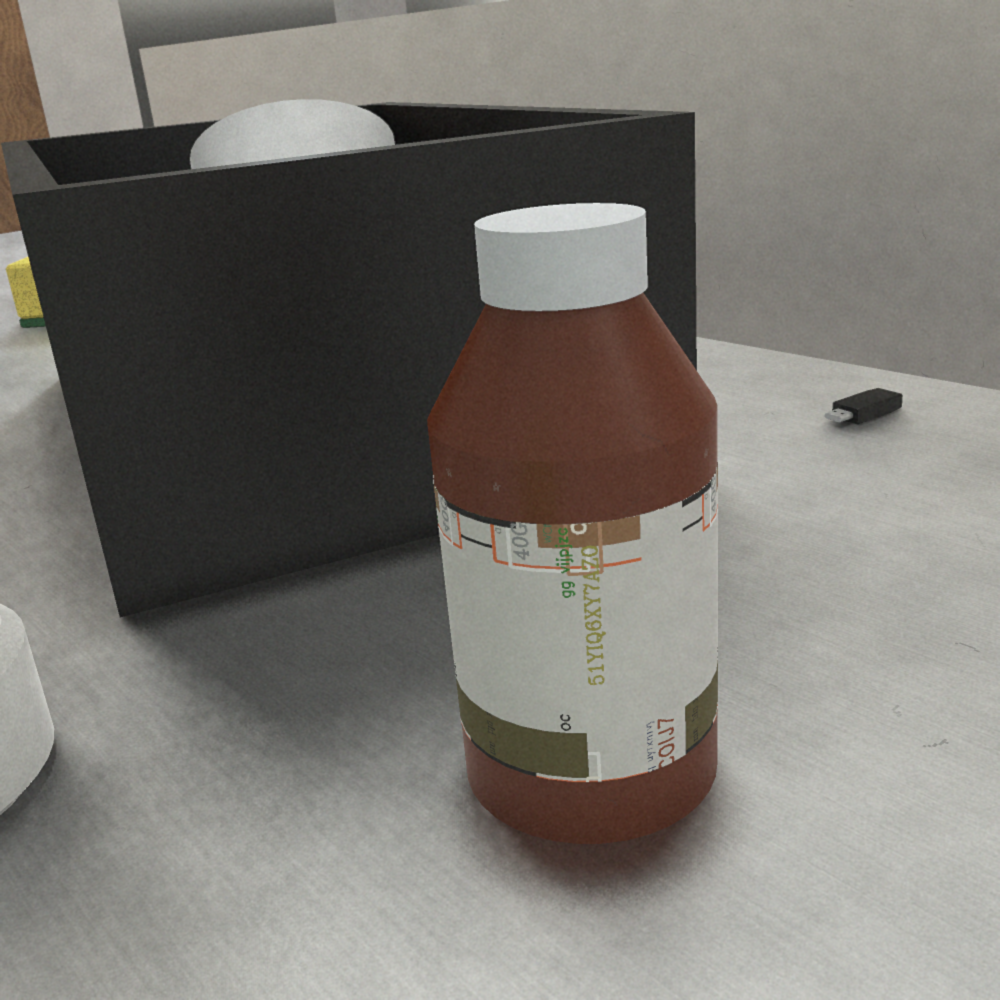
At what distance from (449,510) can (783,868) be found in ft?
0.30

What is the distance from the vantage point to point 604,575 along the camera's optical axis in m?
0.18

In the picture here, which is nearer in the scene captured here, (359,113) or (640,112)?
(640,112)

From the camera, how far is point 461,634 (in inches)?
8.07

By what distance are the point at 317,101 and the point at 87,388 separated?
0.18 m

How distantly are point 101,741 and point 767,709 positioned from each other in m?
0.16

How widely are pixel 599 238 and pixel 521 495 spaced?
0.04 metres

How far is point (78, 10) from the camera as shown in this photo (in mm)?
4802

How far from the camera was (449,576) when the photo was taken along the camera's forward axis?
0.666ft

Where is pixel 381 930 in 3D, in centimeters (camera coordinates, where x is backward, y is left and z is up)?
(-19.1, 2.1, -7.7)

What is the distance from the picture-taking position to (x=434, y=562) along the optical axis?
1.071 feet

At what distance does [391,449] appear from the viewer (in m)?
0.33

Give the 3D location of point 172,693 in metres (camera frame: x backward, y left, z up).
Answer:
(-0.270, 0.083, -0.049)

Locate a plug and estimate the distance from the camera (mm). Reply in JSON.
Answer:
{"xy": [865, 406], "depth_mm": 405}

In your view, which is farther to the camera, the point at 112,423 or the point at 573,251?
the point at 112,423

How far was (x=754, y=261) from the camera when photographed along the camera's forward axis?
66.8 cm

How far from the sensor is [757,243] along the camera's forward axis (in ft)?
2.17

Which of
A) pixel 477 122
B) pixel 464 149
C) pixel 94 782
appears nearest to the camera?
pixel 94 782
